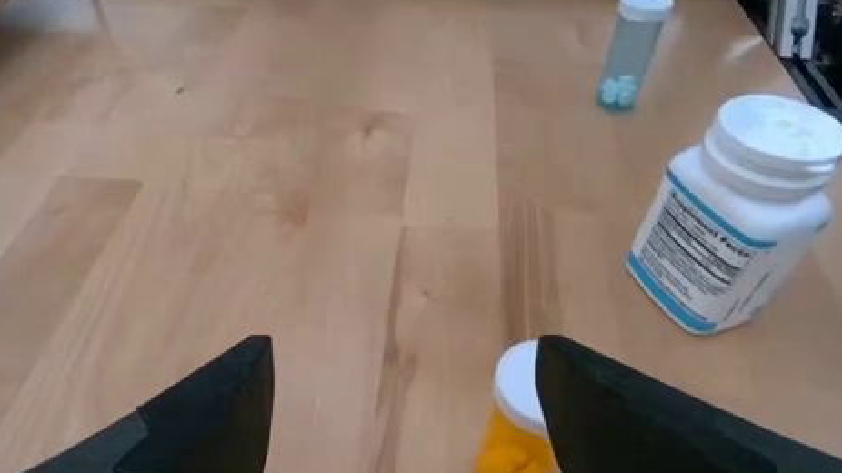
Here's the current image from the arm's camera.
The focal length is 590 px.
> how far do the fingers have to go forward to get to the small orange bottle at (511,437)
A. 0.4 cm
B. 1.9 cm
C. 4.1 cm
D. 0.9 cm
C.
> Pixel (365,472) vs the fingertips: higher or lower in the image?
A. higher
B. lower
B.
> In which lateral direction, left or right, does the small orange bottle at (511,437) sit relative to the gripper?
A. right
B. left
A.
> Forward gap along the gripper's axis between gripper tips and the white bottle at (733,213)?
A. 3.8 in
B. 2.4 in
A.
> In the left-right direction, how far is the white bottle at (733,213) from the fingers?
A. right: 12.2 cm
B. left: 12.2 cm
A.
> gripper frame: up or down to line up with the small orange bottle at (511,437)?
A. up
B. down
B.
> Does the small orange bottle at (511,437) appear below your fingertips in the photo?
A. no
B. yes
B.
